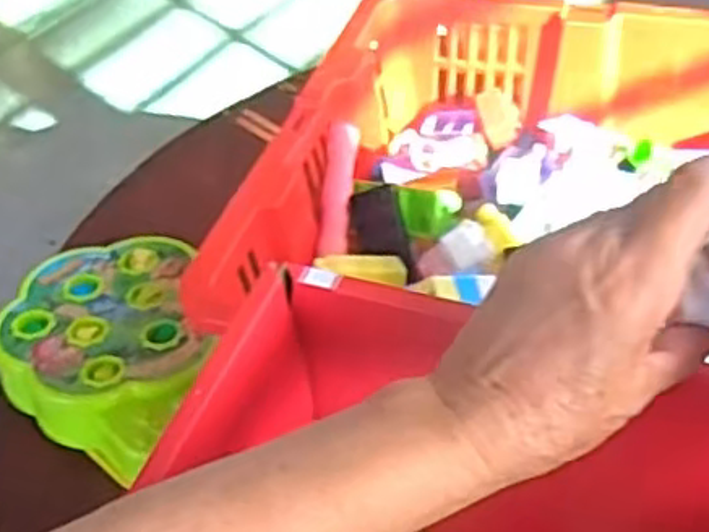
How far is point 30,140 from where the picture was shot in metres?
2.071

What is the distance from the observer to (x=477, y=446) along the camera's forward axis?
298 millimetres

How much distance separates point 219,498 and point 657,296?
0.152 metres

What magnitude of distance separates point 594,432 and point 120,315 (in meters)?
0.425

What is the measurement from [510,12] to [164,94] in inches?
61.86

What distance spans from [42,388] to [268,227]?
0.621 feet

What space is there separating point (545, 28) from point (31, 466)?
48.0 centimetres

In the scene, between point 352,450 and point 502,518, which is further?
point 502,518

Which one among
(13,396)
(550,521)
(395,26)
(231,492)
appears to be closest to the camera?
(231,492)

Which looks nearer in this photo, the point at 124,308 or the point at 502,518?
the point at 502,518

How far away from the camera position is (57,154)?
200.6cm

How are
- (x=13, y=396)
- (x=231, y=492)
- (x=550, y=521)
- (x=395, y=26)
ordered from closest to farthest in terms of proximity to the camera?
(x=231, y=492)
(x=550, y=521)
(x=13, y=396)
(x=395, y=26)

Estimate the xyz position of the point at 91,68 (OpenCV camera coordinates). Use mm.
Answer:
(-621, -455, 2283)

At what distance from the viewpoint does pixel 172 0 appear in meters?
2.613

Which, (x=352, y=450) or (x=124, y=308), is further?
(x=124, y=308)

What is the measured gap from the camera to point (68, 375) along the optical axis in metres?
0.597

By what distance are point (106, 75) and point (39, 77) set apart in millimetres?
165

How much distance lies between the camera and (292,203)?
1.875 ft

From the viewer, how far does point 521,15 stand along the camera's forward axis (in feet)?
2.330

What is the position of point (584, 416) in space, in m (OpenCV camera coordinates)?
(0.076, 0.049, 0.298)

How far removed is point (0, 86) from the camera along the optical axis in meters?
2.194

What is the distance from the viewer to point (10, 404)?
0.634m

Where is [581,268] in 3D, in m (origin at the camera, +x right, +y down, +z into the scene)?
(0.073, 0.001, 0.298)
